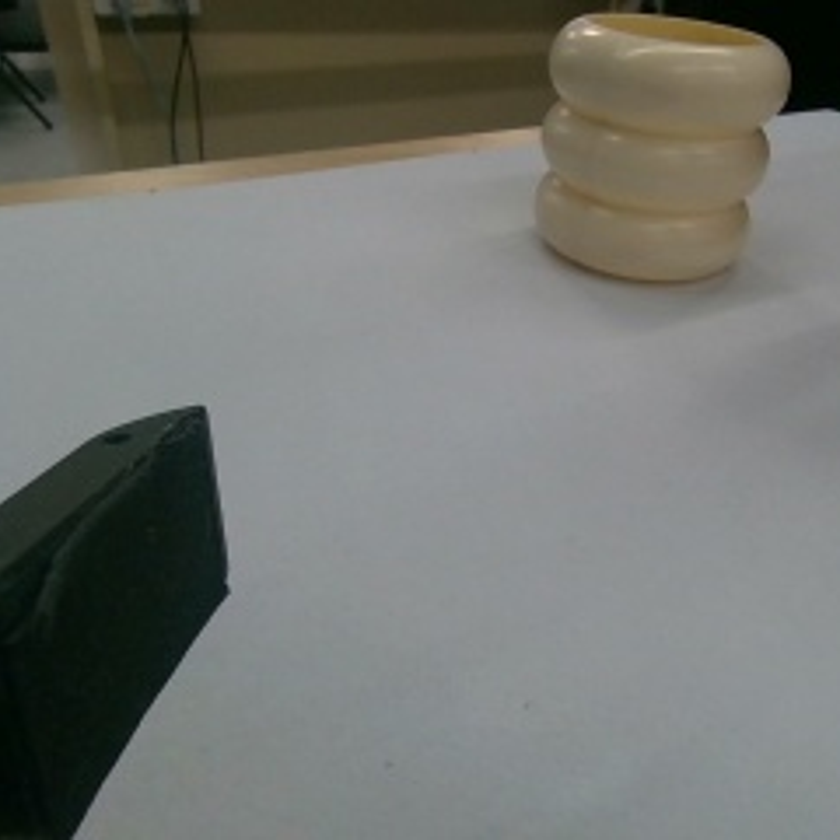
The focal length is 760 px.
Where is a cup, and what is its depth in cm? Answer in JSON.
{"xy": [663, 148], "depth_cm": 30.7}
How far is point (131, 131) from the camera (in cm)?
137.8
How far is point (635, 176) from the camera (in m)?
0.312
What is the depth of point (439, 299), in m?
0.311
